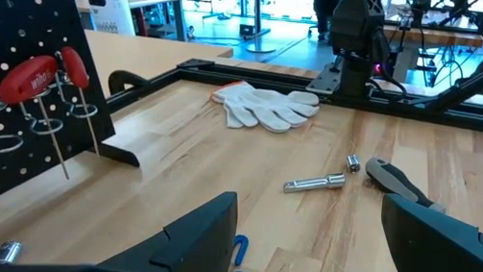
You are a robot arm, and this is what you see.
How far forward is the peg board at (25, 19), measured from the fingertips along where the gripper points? 21.3 cm
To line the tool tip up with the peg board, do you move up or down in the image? up
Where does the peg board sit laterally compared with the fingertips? left by 24.8 cm
